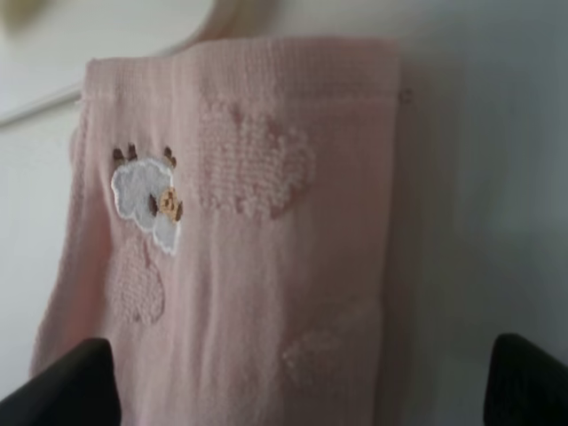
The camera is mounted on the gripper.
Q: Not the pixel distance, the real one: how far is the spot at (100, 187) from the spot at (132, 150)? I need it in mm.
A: ~20 millimetres
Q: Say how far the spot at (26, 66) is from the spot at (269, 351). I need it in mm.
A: About 239 millimetres apart.
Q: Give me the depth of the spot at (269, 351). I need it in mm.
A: The depth is 120 millimetres.
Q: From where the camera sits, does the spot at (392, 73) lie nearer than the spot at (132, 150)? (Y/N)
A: Y
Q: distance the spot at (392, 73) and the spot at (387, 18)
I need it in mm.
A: I get 23 millimetres.
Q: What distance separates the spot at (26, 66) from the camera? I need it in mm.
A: About 285 millimetres from the camera.
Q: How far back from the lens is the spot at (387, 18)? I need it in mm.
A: Around 134 millimetres.
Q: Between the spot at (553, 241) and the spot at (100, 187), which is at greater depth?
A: Looks like the spot at (100, 187).
